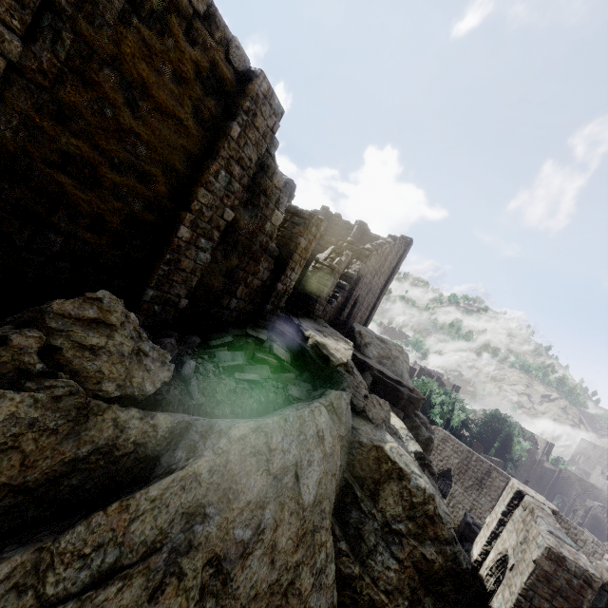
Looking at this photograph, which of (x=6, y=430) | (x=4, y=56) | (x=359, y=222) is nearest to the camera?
(x=6, y=430)

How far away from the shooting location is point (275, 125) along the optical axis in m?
7.98

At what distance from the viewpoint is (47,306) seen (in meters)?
4.14

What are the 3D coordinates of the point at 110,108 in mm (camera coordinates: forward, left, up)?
(5211, 3314, 3346)

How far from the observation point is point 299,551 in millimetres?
6738

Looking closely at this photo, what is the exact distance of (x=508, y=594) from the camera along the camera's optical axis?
9.05m

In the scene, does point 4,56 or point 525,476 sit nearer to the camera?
point 4,56

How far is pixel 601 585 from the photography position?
321 inches

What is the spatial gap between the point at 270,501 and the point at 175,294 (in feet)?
17.1

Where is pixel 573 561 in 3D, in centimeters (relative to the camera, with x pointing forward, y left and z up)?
(826, -732, -701)

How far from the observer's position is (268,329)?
12.9 meters

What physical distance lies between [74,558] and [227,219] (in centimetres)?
691

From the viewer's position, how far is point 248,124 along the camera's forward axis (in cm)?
731

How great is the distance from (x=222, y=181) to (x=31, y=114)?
3602 millimetres

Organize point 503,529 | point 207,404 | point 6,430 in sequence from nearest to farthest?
1. point 6,430
2. point 207,404
3. point 503,529

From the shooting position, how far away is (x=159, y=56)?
5.43 meters

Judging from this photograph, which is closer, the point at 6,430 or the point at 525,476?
the point at 6,430

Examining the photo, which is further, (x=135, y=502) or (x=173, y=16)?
(x=173, y=16)

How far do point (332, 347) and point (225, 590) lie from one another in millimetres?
8061

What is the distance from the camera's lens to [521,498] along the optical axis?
494 inches

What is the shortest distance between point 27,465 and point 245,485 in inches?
130

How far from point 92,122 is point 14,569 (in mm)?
6113

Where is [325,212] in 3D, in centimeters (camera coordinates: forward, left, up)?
(3284, -231, 990)
